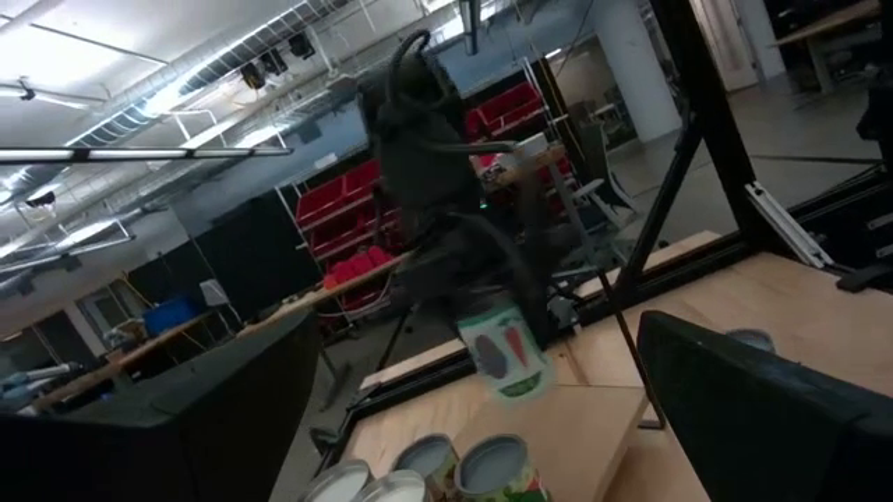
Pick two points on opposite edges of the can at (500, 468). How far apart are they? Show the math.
Physical span ≈ 6.6 cm
Edge pixels: (458, 468), (535, 468)
Span in the image = 535 − 458 = 77 px
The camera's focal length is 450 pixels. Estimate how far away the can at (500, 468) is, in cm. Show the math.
Distance from the camera = focal length × physical span ÷ span in the image = 450 × 6.6 ÷ 77 = 38.6 cm
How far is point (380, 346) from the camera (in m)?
3.759
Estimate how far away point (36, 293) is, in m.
4.615
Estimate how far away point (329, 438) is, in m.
0.754
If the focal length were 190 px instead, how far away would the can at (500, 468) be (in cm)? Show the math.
Distance from the camera = focal length × physical span ÷ span in the image = 190 × 6.6 ÷ 77 = 16.3 cm
